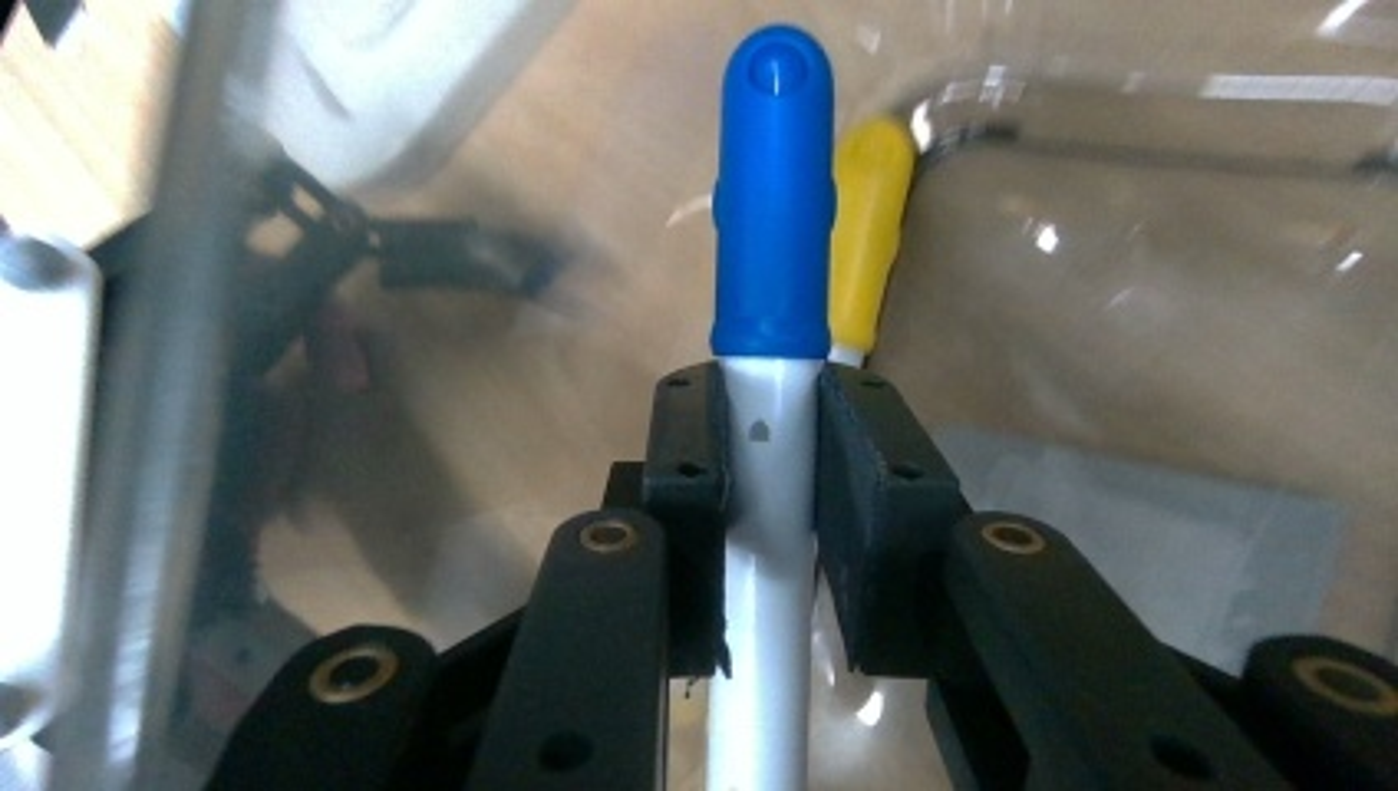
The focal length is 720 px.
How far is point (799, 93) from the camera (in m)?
0.099
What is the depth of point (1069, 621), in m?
0.060
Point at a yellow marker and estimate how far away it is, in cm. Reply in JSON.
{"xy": [875, 156], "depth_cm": 14.2}
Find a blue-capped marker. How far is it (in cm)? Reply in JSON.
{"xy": [773, 192], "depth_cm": 10.3}
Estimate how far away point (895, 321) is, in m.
0.157
